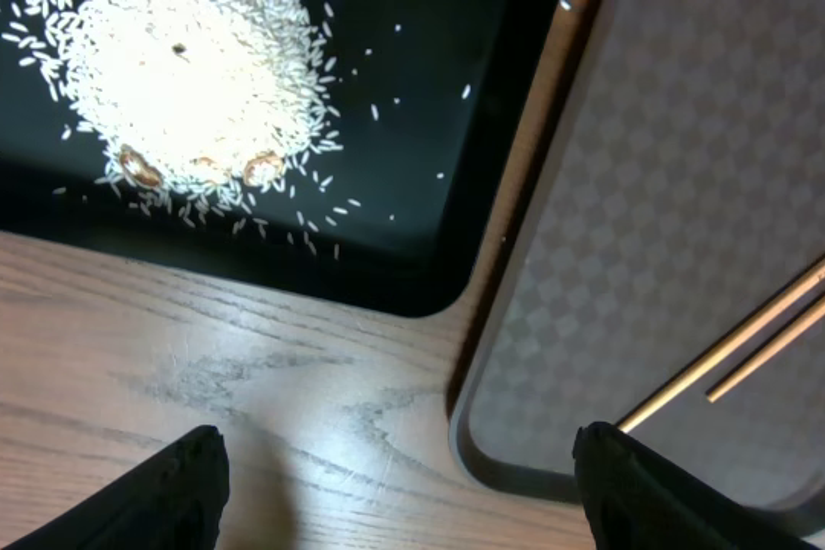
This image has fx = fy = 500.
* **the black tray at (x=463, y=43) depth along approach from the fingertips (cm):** 18.3
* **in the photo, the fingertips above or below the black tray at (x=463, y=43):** below
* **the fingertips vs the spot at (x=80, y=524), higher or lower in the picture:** higher
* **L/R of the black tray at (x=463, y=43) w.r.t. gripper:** right
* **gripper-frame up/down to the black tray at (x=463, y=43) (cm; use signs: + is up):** +6.8
